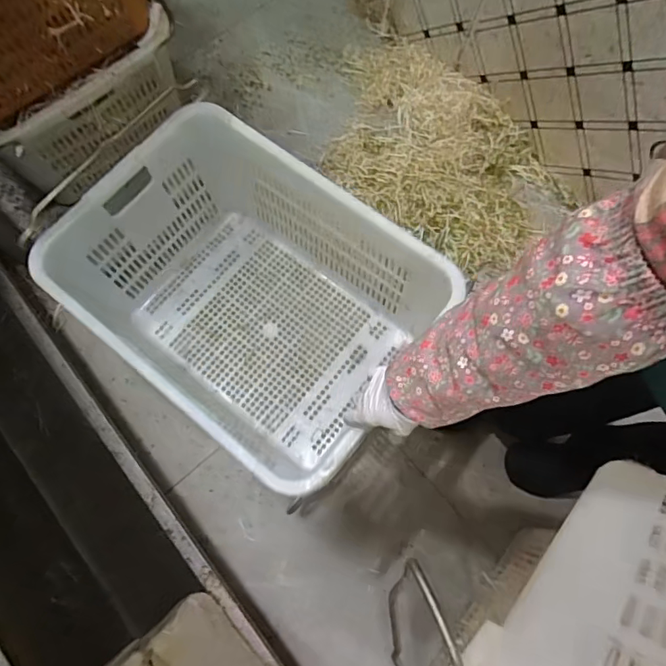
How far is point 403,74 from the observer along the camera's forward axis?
1.231 metres

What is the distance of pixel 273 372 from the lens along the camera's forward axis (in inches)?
40.40

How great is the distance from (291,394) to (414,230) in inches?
17.98

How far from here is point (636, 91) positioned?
0.930m

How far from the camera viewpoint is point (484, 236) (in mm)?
1134

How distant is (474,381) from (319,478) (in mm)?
328

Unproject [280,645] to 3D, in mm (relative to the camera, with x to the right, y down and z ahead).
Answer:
(-100, 591, 940)

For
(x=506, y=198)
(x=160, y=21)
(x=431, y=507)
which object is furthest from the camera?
(x=506, y=198)

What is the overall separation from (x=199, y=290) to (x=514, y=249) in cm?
72.9

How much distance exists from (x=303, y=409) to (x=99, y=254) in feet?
1.579

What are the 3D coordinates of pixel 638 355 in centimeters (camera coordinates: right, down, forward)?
(18.9, 1.4, 30.7)

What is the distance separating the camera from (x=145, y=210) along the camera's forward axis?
3.074 ft

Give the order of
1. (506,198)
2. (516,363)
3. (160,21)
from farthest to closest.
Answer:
1. (506,198)
2. (160,21)
3. (516,363)

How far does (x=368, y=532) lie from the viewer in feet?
3.297

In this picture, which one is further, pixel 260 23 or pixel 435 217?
pixel 260 23

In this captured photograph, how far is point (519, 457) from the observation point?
1019 millimetres

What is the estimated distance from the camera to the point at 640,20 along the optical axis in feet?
2.784

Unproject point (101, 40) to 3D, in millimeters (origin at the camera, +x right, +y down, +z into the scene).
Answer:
(-391, -493, 836)

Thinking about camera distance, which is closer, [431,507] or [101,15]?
[101,15]

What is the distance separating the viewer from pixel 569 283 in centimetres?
30.8

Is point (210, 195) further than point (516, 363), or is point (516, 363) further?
point (210, 195)

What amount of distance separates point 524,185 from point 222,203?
732mm

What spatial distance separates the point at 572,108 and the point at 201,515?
1142 mm
